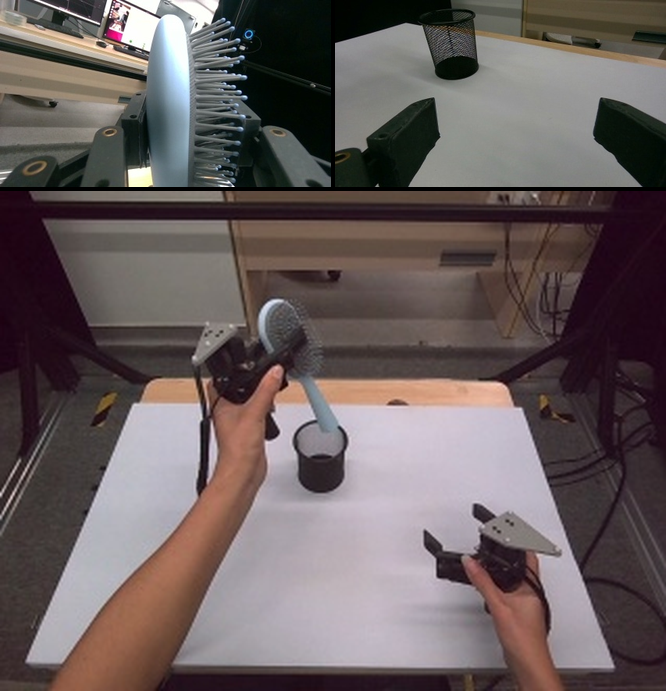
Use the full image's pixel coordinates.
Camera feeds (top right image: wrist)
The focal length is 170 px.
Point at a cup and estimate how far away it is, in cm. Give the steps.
Position in the image: (449, 43)
Opposite edges: (429, 46), (475, 43)
Apparent size = sqrt((475 - 429)**2 + (46 - 43)**2) = 46 px
Physical size ~ 7.5 cm
Depth = focal length * physical size / apparent size = 170 * 7.5 / 46 = 27.7 cm
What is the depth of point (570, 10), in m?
1.239
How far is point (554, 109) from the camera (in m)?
0.230
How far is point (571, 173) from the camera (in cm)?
15.9
